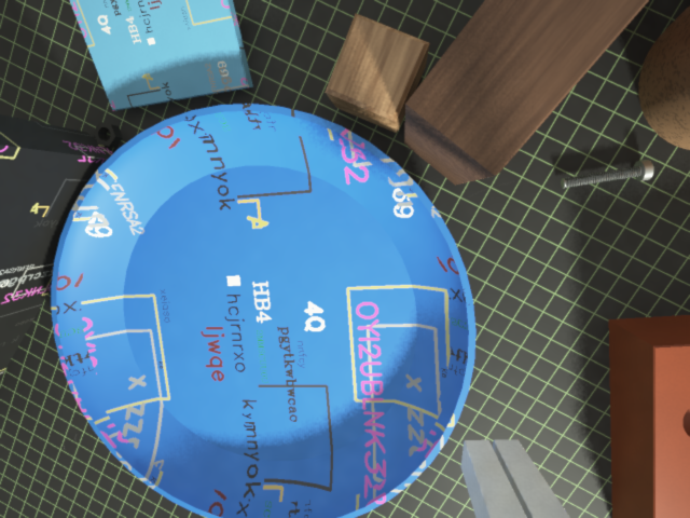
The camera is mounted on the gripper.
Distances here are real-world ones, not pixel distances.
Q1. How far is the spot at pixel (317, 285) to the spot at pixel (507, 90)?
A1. ~11.0 cm

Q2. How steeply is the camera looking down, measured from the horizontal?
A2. ~78°

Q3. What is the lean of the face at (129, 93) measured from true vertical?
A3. ~72°

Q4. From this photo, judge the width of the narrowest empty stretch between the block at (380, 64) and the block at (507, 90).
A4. ~0.5 cm

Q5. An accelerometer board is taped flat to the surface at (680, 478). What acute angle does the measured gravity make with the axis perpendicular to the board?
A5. ~0°

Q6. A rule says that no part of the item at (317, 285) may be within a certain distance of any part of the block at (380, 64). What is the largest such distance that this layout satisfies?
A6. ~0.8 cm

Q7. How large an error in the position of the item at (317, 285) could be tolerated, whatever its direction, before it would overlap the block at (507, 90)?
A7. ~0.9 cm

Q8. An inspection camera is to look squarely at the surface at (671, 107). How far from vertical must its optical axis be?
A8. ~83°

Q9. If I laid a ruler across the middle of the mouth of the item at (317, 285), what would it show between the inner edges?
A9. ~17.9 cm

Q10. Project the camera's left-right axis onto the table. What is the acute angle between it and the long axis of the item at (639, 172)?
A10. ~9°

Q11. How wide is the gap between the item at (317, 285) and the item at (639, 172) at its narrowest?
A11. ~5.0 cm

